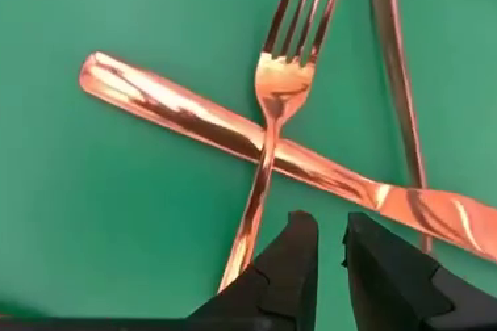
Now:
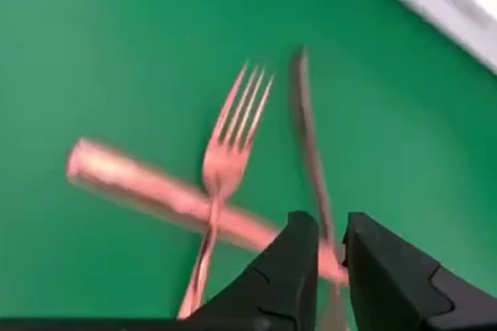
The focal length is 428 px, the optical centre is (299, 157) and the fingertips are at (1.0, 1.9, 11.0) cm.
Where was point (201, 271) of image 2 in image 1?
[254, 217]
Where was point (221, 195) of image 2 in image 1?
[277, 120]
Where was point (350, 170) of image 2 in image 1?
[447, 86]
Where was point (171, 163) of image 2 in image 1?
[216, 76]
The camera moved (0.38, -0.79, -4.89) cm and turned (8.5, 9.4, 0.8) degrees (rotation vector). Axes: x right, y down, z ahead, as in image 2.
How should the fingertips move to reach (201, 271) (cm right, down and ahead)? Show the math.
In image 1: (254, 217)
Lens distortion: small
Corrected for the turn = (254, 217) rotated by (-8.5, -9.4, -0.8) degrees = (180, 288)
Disparity in x = 180 - 201 = -21 px
Pixels from centre = 180 - 299 = -119 px
Depth = (focal length * move right - pixels from centre * move ahead) / disparity = (428 * 0.38 - (-119) * (-4.89)) / (-21) = (162.64 - 581.91) / (-21) = -419.27 / (-21) = 20.0 cm
Right of the camera = (x - centre x) * depth / focal length = (201 - 299) * 20.0 / 428 = -4.6 cm
Down from the camera = (y - centre y) * depth / focal length = (271 - 157) * 20.0 / 428 = 5.3 cm
From the fingertips = (right, down, depth) - fingertips = (-4.6, 5.3, 20.0) - (1.0, 1.9, 11.0) = (-5.6, 3.4, 9.0) cm
Would closing now pinch that exact spot? no
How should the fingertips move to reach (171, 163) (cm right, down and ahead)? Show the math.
In image 1: (216, 76)
Lens distortion: small
Corrected for the turn = (216, 76) rotated by (-8.5, -9.4, -0.8) degrees = (141, 140)
Disparity in x = 141 - 171 = -30 px
Pixels from centre = 141 - 299 = -158 px
Depth = (focal length * move right - pixels from centre * move ahead) / disparity = (428 * 0.38 - (-158) * (-4.89)) / (-30) = (162.64 - 772.62) / (-30) = -609.98 / (-30) = 20.3 cm
Right of the camera = (x - centre x) * depth / focal length = (171 - 299) * 20.3 / 428 = -6.1 cm
Down from the camera = (y - centre y) * depth / focal length = (163 - 157) * 20.3 / 428 = 0.3 cm
From the fingertips = (right, down, depth) - fingertips = (-6.1, 0.3, 20.3) - (1.0, 1.9, 11.0) = (-7.1, -1.6, 9.3) cm
Would closing now pinch that exact spot? no
